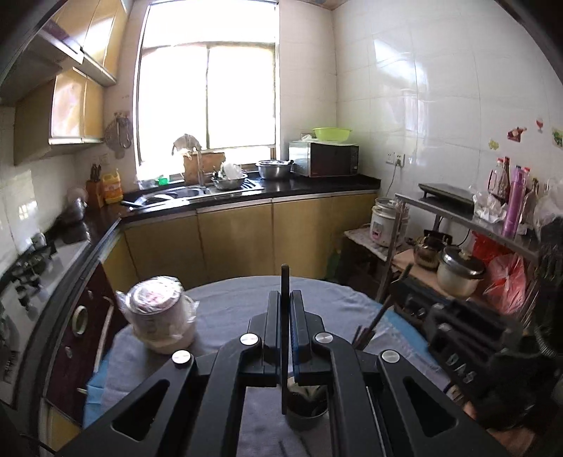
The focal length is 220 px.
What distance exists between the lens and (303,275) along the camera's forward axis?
1.546 meters

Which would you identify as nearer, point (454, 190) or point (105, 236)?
point (105, 236)

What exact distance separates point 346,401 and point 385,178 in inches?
64.04

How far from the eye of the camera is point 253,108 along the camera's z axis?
59.69 inches

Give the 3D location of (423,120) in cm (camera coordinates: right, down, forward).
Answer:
(88.9, -75.9, 97.9)

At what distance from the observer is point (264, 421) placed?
31.3 centimetres

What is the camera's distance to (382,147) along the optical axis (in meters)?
1.365

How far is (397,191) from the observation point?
1333 mm

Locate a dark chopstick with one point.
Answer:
(284, 338)

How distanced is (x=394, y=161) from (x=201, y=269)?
1.460 m

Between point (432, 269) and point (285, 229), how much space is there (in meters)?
0.865

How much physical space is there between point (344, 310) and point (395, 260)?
0.456 m

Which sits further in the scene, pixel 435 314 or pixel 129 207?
pixel 129 207

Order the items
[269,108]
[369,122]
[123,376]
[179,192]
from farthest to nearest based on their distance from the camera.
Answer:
[269,108] → [369,122] → [179,192] → [123,376]

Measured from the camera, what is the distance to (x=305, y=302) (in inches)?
25.34

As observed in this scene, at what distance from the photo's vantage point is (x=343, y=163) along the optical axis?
1.502 metres

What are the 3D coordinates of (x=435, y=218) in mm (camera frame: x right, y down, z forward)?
(907, -133, 1033)

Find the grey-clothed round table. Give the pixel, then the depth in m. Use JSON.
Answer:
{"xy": [232, 309], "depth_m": 0.612}

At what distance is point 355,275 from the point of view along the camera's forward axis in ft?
5.121

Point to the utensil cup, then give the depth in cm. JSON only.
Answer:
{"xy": [306, 411], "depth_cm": 27.4}
